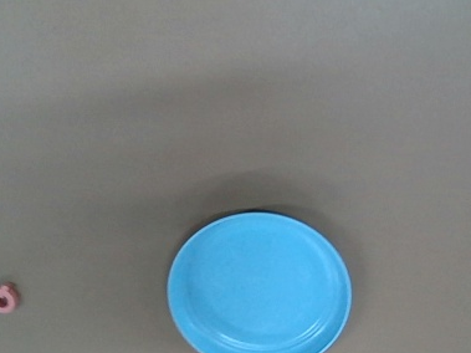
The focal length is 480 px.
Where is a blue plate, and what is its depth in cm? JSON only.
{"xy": [257, 284], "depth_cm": 53.6}
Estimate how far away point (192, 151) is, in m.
0.494
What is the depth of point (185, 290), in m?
0.536
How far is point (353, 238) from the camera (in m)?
0.515
